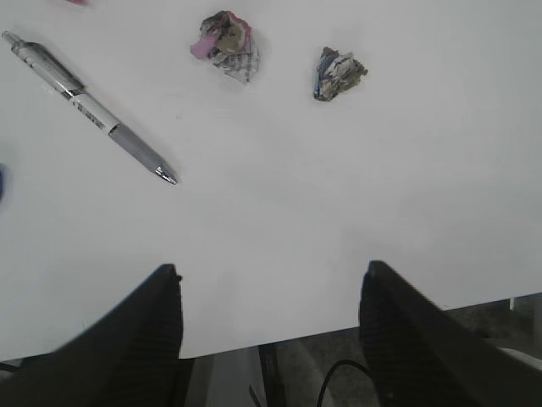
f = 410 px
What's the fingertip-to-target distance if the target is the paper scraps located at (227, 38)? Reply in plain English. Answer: 7.2 in.
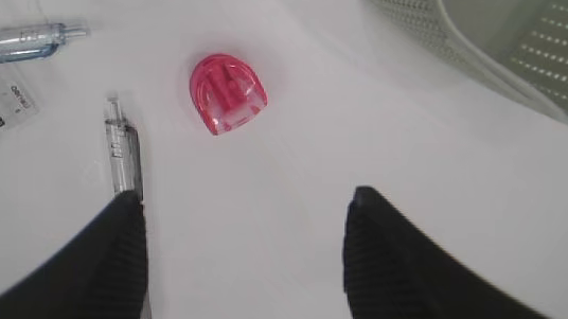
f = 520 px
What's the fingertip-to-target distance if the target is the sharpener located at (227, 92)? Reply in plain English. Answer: 6.2 in.
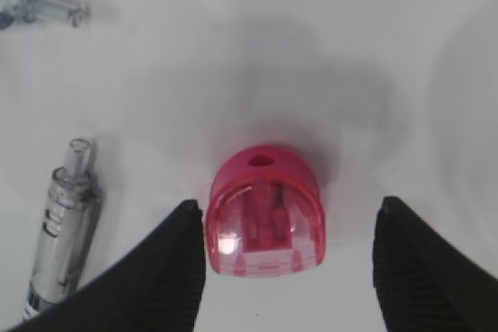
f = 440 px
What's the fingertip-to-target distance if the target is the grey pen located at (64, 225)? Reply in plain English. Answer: 2.8 in.
